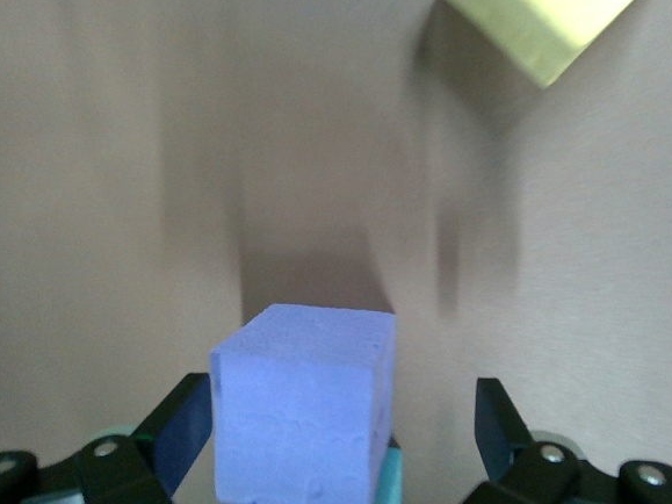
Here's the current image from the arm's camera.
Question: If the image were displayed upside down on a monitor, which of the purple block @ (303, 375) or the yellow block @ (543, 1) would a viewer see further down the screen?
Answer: The yellow block

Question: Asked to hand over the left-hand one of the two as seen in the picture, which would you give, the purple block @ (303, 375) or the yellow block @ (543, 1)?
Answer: The purple block

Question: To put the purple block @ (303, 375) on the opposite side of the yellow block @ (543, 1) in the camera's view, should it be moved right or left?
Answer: Right

